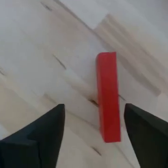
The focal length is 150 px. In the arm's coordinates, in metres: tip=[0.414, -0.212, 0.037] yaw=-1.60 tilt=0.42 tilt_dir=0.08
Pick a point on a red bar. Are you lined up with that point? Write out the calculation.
Red bar: pixel (108, 95)
Spot straight below the gripper: (93, 106)
Gap right in the image: about 0.011 m
Gap up in the image: about 0.010 m
Image right, in the arm's axes = (cos(yaw), sin(yaw)) = (cos(-1.60), sin(-1.60)) = (-0.029, -1.000)
Image up, in the arm's axes = (-sin(yaw), cos(yaw)) = (1.000, -0.029)
Move = gap right * image right + gap up * image up = 0.011 * (-0.029, -1.000) + 0.010 * (1.000, -0.029) = (0.010, -0.011) m
Goal = tip + move = (0.414, -0.212) + (0.010, -0.011) = (0.424, -0.223) m
Distance to move = sqrt(0.010^2 + (-0.011)^2) = 0.015 m
Lined up (within 0.02 m)? 0.015 < 0.02, so yes
